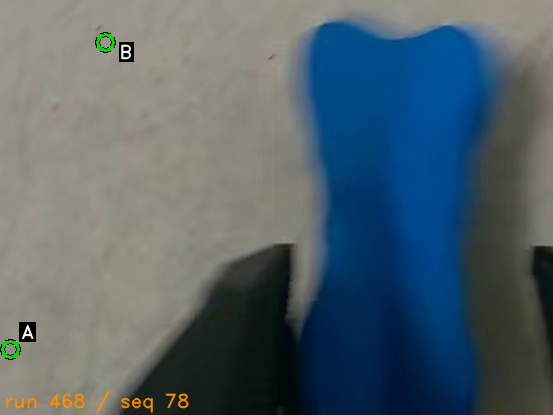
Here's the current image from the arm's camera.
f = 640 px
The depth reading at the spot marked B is 16.0 cm.
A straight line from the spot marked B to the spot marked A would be 7.5 cm long.
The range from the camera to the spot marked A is 13.8 cm.
